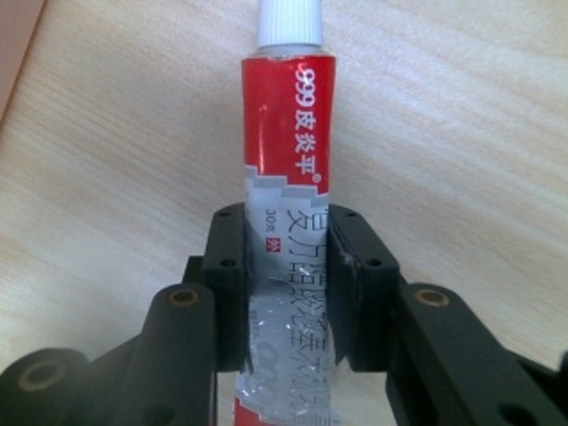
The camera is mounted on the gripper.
the spot at (220, 93) camera distance (m): 0.109
farther-by the spot at (453, 229) vs the red ointment tube at pixel (288, 167) (m): 0.037
the spot at (77, 32)/the stiffer white cap at pixel (288, 22) farther from lens: spot at (77, 32)
the spot at (284, 311) camera distance (m): 0.091
the spot at (315, 261) distance from lens (m): 0.089
measured depth of the spot at (288, 38) (m): 0.080
the spot at (220, 93) / the stiffer white cap at pixel (288, 22) distance (m): 0.035
